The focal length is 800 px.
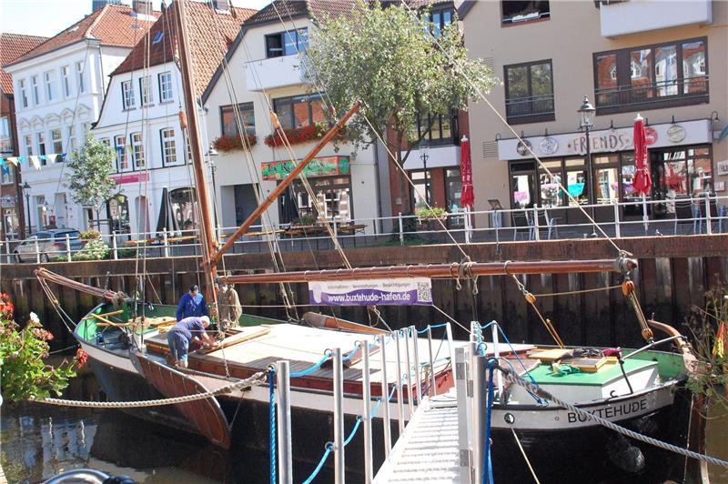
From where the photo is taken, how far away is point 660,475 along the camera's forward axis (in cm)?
1214

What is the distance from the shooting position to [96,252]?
2755 cm

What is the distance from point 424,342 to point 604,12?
1545 centimetres

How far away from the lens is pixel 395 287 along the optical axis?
42.2ft

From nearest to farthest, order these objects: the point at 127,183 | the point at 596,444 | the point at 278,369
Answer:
1. the point at 278,369
2. the point at 596,444
3. the point at 127,183

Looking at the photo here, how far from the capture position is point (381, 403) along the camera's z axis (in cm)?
1183

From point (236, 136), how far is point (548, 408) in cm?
2554

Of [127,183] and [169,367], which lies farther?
[127,183]

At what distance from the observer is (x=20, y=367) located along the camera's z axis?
27.6 feet

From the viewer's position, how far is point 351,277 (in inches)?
523

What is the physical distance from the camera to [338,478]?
682 centimetres

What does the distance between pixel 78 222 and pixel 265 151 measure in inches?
638

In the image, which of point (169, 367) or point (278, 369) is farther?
point (169, 367)

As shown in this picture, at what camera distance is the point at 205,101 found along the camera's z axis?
117 ft

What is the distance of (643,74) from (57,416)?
20139 mm

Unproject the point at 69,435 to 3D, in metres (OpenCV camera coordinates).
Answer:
(-6.34, 4.16, 17.33)

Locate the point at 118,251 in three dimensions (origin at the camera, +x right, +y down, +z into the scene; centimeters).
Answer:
(-841, 33, 2759)

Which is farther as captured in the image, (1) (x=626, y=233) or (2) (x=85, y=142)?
(2) (x=85, y=142)

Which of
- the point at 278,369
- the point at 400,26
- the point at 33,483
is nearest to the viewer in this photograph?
the point at 278,369

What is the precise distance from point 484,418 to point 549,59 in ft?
76.4

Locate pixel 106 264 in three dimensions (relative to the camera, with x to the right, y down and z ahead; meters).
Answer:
(-8.53, 0.74, 26.62)

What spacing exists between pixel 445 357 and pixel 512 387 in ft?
5.38

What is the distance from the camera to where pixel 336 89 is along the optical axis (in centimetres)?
2498
